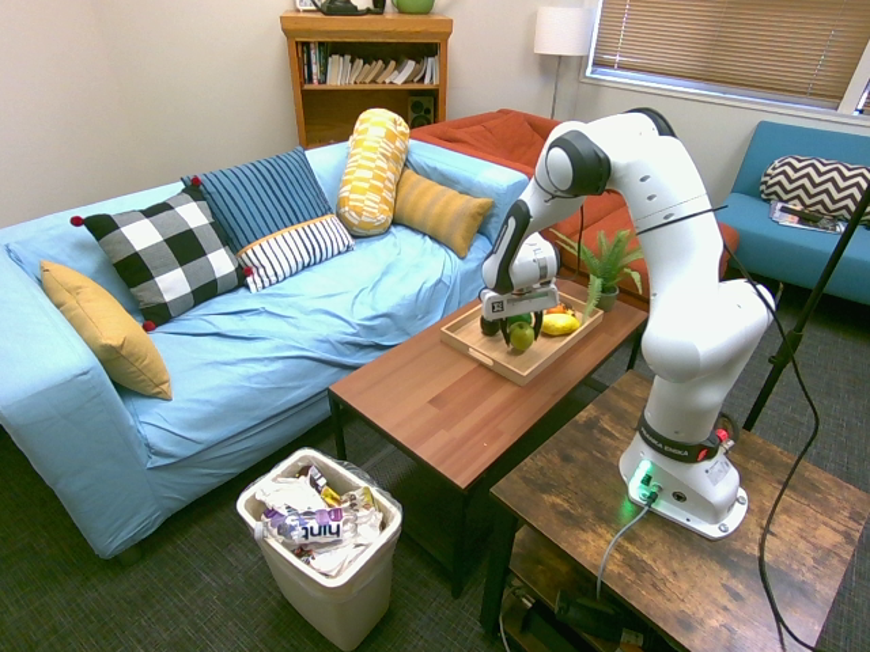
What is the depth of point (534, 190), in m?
1.053
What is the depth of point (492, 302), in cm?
136.7
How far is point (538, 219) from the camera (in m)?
1.057
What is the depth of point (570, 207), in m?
1.035
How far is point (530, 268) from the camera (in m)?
1.197
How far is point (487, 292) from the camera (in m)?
1.368
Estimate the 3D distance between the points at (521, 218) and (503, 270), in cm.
13.8
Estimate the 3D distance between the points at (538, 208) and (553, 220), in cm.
4.1
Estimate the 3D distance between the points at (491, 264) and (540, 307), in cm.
26.0
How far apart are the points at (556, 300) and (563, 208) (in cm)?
39.3
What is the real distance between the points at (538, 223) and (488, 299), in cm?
33.5
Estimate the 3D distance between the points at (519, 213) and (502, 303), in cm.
34.6
